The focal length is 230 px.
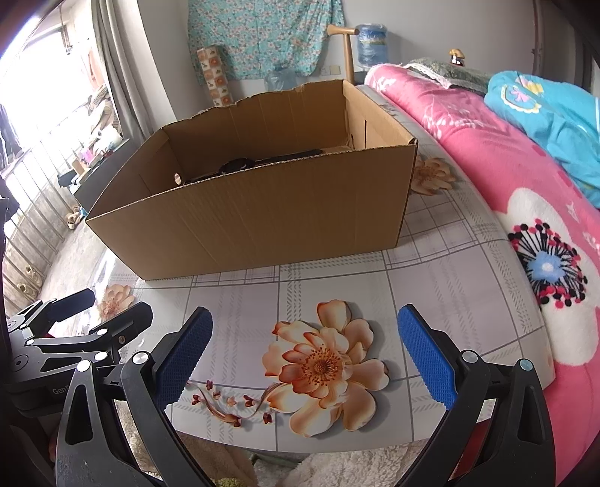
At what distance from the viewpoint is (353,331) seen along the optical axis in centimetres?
17.2

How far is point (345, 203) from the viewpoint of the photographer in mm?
161

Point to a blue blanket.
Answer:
(551, 112)

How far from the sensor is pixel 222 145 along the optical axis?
32.2cm

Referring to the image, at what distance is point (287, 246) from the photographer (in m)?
0.197

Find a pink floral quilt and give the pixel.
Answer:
(525, 180)

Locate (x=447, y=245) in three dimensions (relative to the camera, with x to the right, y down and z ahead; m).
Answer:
(0.135, -0.002, 0.191)

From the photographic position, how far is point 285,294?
20.2 centimetres

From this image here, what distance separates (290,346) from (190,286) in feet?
0.419

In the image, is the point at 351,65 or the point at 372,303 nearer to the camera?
the point at 372,303

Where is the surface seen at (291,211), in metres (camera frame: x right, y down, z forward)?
(-0.011, -0.026, 0.163)

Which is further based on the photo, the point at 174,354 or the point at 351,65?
the point at 351,65

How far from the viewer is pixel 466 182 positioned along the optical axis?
0.230 m

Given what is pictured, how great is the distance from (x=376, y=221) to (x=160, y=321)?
0.235 meters

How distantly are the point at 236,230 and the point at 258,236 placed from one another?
0.019 metres

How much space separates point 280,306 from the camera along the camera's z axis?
0.642 ft

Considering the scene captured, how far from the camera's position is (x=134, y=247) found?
0.181 metres

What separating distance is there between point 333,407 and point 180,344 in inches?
4.80

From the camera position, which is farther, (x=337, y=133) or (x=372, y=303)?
(x=337, y=133)
